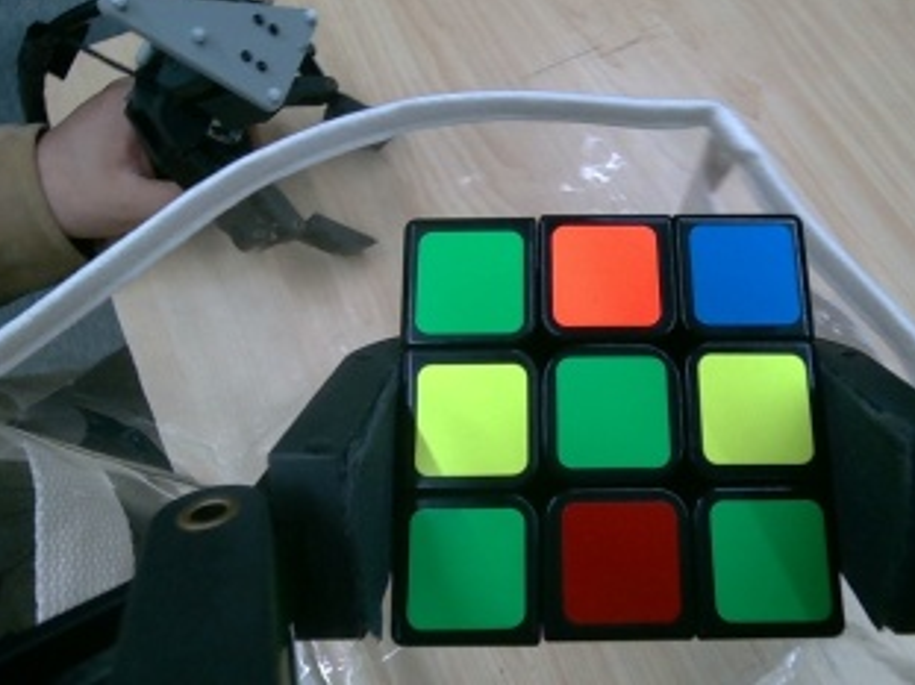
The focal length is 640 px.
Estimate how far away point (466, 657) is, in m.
0.317
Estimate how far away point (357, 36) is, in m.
0.439
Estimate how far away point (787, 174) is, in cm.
41.8
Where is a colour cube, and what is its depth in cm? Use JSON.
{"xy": [616, 515], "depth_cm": 8.3}
